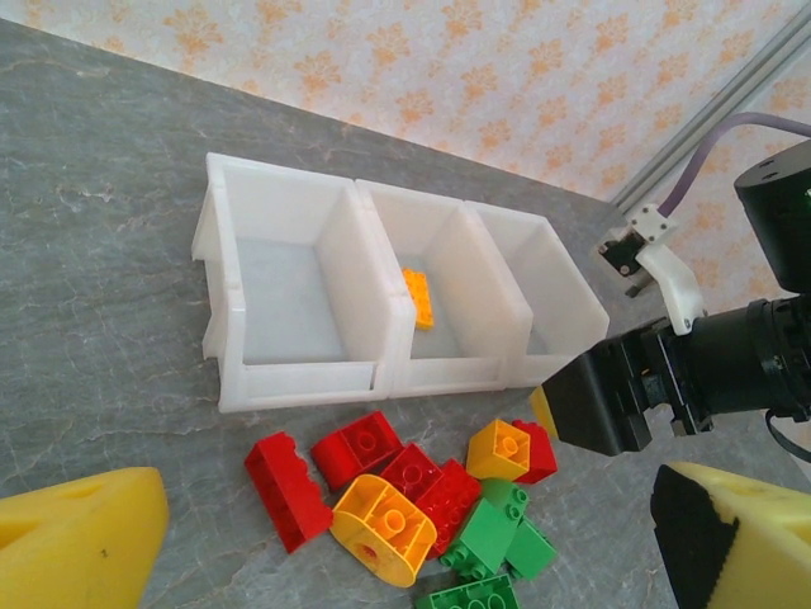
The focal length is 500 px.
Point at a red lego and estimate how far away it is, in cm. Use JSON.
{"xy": [292, 495], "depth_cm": 28.6}
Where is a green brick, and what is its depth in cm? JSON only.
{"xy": [530, 552], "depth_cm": 34.6}
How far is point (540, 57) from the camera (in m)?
0.673
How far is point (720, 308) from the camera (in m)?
0.794
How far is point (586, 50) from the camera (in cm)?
68.3
